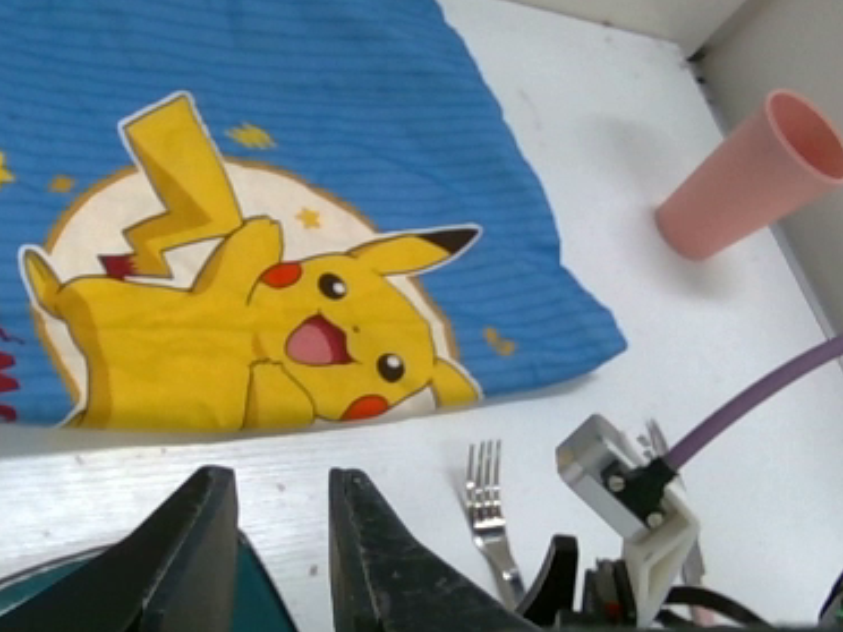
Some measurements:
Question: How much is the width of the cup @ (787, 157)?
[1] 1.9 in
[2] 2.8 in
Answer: [2] 2.8 in

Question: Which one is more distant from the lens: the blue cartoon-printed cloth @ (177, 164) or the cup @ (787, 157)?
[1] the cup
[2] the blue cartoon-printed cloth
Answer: [1] the cup

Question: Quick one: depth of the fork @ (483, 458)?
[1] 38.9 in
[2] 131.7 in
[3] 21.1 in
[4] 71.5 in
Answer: [3] 21.1 in

